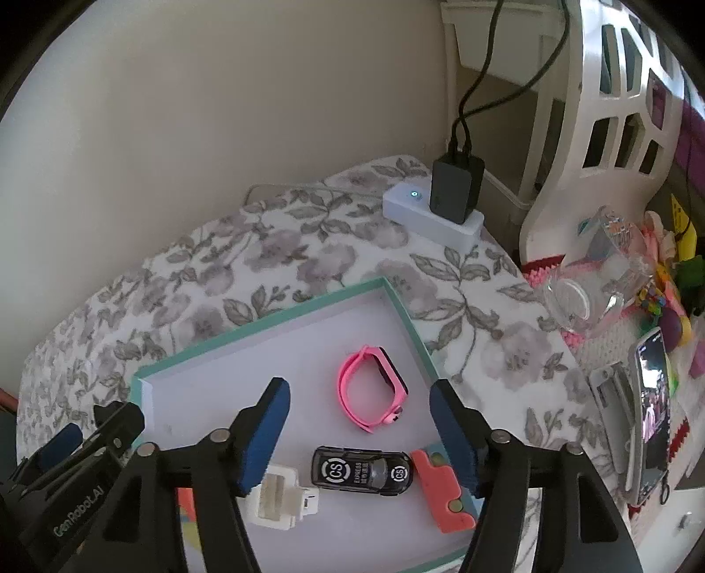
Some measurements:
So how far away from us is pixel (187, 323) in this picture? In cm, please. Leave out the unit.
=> 27.8
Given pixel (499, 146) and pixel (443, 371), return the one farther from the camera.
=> pixel (499, 146)
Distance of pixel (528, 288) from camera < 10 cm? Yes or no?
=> No
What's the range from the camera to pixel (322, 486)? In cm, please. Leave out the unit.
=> 16.0
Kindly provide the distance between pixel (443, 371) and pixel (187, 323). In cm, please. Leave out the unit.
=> 28.3
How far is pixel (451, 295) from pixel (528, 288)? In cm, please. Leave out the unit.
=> 9.0
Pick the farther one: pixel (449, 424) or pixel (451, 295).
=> pixel (451, 295)
